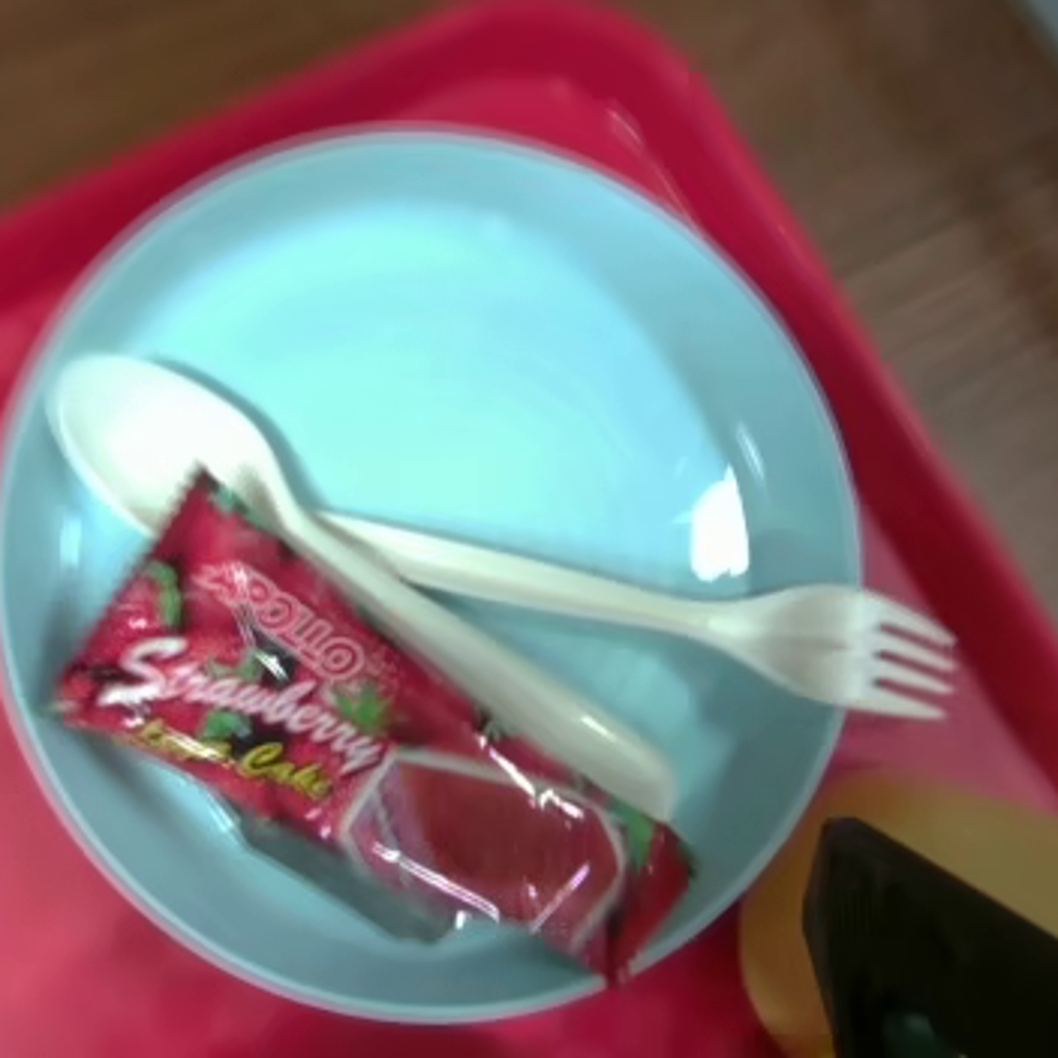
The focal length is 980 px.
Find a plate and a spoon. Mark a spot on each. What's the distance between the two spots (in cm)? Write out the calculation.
Plate: at (509, 362), depth ≈ 23.0 cm
Spoon: at (148, 428), depth ≈ 20.4 cm
Gap in the image plane ≈ 8.0 cm
Depth gap = 23.0 - 20.4 = 2.6 cm
Distance = √(gap in the image plane² + depth gap²) = √(8.0² + 2.6²) = 8.4 cm
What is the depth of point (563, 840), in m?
0.189
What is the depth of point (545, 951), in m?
0.202
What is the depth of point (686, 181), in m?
0.247
